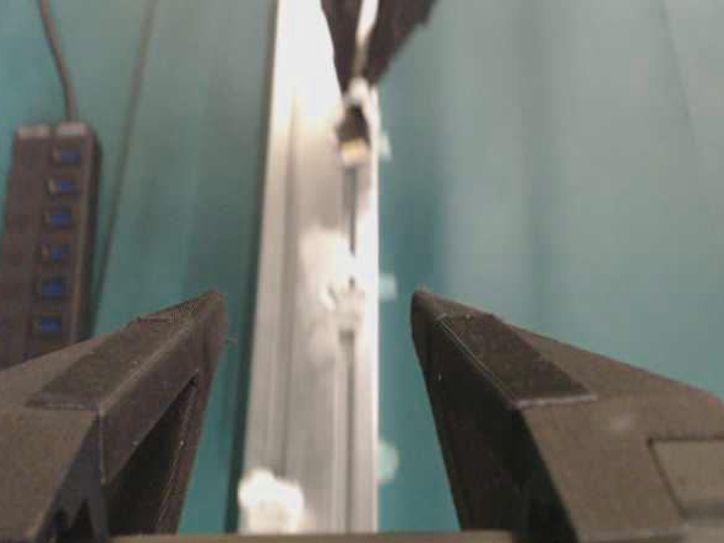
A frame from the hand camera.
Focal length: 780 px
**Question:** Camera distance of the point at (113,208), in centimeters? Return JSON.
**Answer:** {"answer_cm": 43.3}

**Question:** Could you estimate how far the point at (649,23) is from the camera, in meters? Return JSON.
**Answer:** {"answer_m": 0.513}

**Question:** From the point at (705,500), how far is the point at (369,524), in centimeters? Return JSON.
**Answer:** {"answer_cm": 27.9}

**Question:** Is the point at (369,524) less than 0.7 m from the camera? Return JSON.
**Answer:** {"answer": true}

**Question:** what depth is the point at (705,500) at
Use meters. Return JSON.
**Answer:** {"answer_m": 0.073}

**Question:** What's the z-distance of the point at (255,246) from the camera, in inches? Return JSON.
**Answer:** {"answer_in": 16.7}

